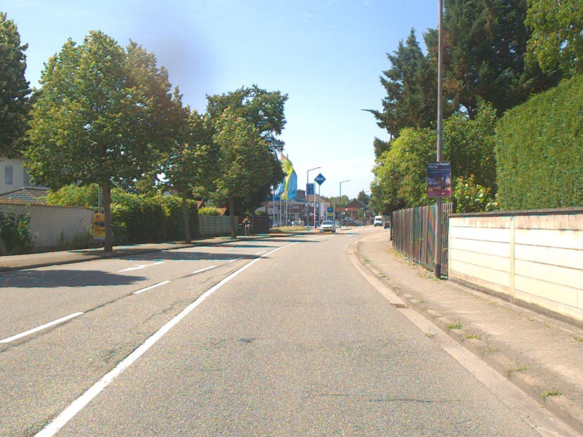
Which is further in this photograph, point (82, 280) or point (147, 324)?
point (82, 280)

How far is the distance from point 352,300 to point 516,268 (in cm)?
324

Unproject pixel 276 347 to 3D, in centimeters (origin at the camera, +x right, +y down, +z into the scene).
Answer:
(-18, 149, 885)

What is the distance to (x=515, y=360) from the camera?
767 centimetres

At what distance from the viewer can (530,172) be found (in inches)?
567

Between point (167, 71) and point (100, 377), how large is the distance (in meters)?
25.3

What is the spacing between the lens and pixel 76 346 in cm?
878

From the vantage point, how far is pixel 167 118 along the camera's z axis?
98.8 ft

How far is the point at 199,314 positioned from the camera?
11828mm

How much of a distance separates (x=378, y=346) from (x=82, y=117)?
20.9m

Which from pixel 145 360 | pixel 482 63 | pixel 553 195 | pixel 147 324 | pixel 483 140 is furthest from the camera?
pixel 482 63

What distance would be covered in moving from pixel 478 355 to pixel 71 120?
72.7 ft

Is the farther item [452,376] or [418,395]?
[452,376]

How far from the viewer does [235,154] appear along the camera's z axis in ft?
179

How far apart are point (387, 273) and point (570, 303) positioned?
10.1m

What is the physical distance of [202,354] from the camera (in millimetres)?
8349

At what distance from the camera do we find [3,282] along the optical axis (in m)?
17.0

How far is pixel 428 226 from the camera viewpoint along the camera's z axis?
73.2 feet

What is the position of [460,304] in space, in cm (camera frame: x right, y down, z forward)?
(295, 144, 1277)

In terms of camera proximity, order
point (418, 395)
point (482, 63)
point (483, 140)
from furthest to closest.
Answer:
point (482, 63) > point (483, 140) > point (418, 395)

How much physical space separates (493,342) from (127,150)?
23.1 m

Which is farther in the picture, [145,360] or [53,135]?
[53,135]

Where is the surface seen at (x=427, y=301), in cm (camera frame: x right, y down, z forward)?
(248, 145, 1337)
